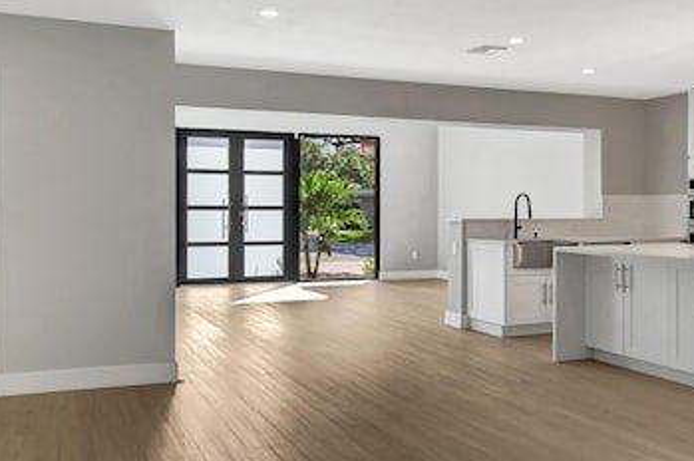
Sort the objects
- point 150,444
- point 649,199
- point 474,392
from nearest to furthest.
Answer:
point 150,444, point 474,392, point 649,199

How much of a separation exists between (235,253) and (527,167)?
456 cm

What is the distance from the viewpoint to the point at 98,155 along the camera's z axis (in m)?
5.13

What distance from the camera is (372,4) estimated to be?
191 inches

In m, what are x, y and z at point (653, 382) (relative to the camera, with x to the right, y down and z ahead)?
(2.03, 1.01, 5.18)

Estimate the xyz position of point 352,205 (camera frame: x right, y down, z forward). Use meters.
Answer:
(0.10, -0.40, 12.73)

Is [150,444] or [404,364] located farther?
[404,364]

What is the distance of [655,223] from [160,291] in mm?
5811

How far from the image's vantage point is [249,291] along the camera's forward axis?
36.3 ft

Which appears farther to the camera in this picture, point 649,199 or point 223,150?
point 223,150

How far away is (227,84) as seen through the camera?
6869 mm

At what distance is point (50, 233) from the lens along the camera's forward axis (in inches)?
197

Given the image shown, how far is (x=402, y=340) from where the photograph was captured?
6897mm

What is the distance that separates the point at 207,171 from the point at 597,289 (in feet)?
24.2

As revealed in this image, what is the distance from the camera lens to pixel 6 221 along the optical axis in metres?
4.92

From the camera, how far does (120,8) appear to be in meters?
4.80

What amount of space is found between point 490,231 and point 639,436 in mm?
4004

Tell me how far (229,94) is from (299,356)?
7.87 ft

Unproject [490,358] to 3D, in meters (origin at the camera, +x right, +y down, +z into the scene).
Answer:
(1.11, 1.00, 6.06)

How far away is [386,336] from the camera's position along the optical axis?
23.3 ft

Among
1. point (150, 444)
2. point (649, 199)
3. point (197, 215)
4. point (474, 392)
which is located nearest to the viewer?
point (150, 444)

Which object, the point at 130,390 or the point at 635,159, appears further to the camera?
the point at 635,159

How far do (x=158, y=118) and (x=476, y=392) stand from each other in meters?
2.77
